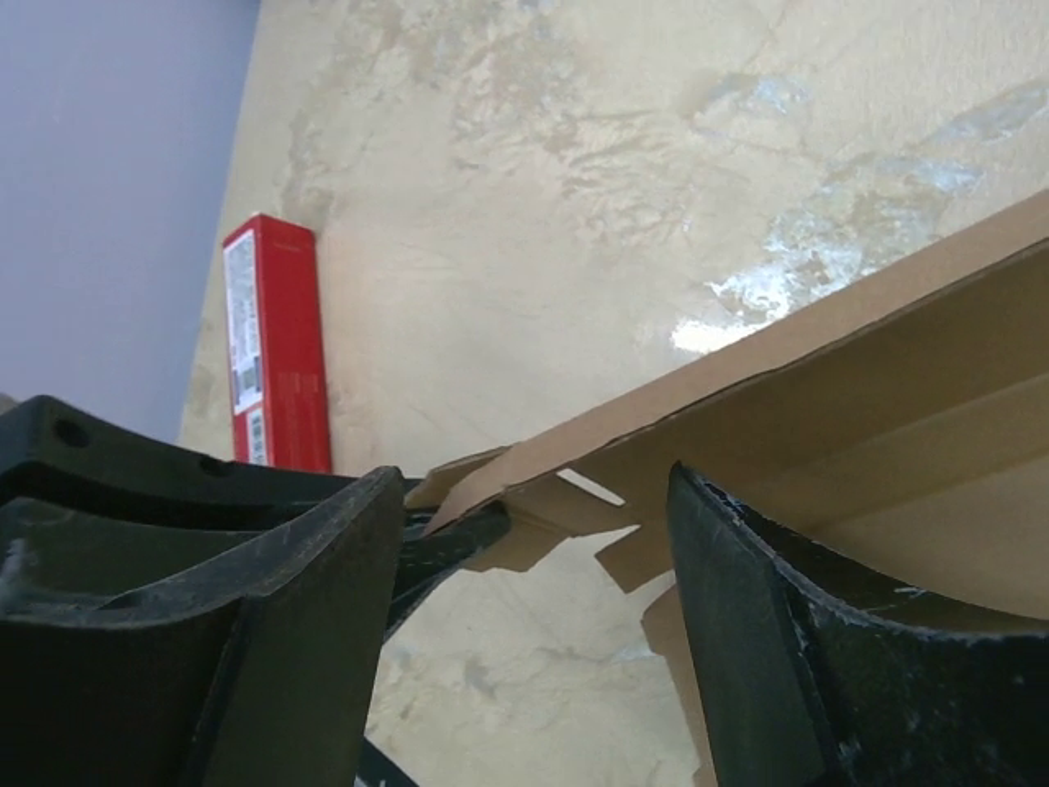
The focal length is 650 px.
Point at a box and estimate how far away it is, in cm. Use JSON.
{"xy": [279, 392], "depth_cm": 39.3}
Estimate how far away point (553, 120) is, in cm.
31.6
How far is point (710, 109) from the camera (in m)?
0.262
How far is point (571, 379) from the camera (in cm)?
29.3
